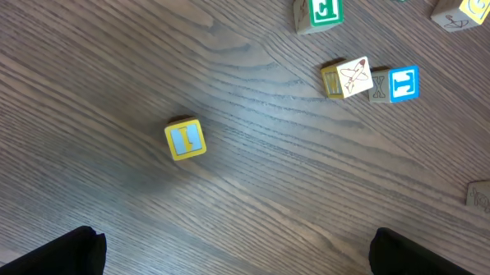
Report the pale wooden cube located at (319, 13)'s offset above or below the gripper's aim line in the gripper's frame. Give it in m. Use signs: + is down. -0.076
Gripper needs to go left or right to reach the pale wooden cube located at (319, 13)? right
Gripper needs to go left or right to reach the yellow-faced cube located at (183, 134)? left
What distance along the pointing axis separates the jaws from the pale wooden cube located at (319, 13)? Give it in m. 0.179
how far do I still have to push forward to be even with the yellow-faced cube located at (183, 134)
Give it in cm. 13.5
